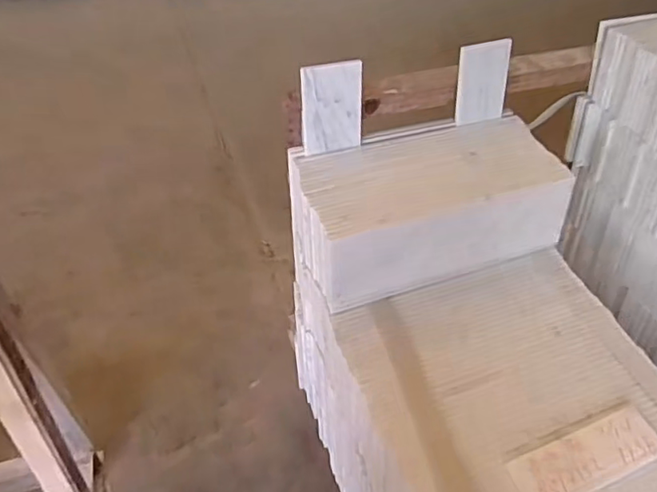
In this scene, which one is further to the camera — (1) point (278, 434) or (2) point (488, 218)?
(1) point (278, 434)

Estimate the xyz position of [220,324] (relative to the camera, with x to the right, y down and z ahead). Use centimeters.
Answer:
(-30.9, 22.7, 177.4)

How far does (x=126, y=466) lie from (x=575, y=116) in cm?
130.1

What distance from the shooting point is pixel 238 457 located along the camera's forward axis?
4.783ft

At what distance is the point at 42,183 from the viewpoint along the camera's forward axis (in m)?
2.37

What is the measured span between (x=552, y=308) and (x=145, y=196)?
1.74 m

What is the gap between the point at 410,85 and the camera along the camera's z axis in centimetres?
105.8

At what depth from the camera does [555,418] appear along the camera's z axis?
0.82m

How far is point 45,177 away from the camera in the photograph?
2378 millimetres

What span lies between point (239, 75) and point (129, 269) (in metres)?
1.25

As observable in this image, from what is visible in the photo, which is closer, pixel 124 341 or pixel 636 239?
pixel 636 239

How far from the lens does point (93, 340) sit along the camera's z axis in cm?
176.8

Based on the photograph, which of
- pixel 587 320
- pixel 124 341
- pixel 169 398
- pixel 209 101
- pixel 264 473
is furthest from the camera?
pixel 209 101

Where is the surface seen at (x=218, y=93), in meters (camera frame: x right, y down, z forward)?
(-0.501, -0.712, 2.737)

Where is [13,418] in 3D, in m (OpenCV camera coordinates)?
(-0.475, 0.260, 0.960)

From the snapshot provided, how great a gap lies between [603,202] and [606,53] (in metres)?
0.31

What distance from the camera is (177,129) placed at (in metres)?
2.57

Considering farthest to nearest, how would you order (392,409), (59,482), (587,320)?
1. (59,482)
2. (587,320)
3. (392,409)

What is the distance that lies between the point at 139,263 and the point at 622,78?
152.2 centimetres

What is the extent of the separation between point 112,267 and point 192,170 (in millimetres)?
556

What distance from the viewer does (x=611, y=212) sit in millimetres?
1174

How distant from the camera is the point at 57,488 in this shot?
1.07 metres

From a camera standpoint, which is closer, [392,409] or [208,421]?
[392,409]
